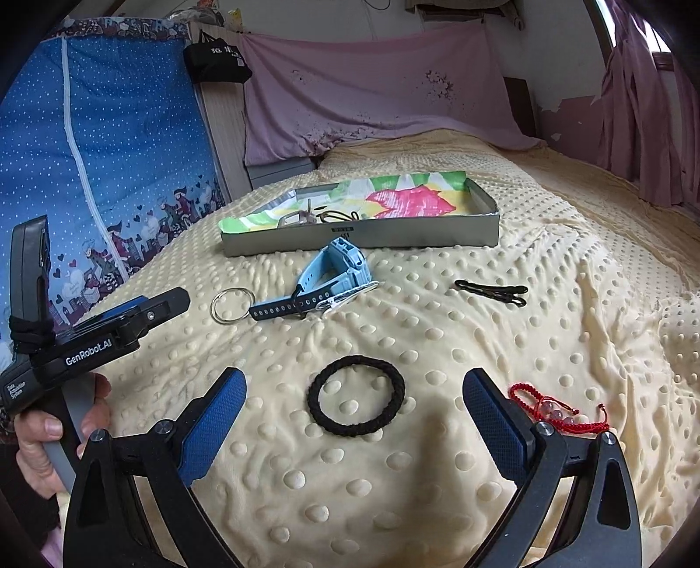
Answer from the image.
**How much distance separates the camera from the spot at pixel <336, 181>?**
Approximately 62.1 centimeters

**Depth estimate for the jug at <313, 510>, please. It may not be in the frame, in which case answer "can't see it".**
can't see it

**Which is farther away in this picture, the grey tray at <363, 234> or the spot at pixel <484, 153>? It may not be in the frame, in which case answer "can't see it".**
The spot at pixel <484, 153>

